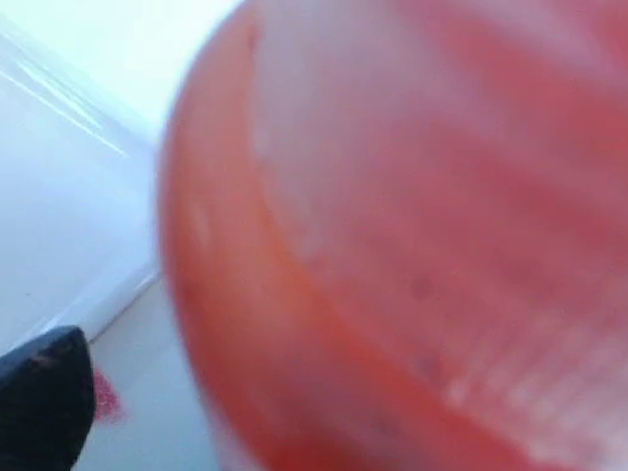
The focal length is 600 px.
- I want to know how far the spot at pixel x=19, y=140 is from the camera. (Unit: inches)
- 8.0 in or so.
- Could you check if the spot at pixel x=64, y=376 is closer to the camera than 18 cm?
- Yes
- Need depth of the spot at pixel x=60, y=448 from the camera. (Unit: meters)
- Approximately 0.087 m.
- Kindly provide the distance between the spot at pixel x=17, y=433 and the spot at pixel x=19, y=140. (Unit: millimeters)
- Somewhere around 146 mm.
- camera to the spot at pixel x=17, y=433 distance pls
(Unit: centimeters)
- Its depth is about 8.1 cm.
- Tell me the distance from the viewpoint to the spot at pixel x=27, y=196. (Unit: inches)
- It's about 7.6 in away.
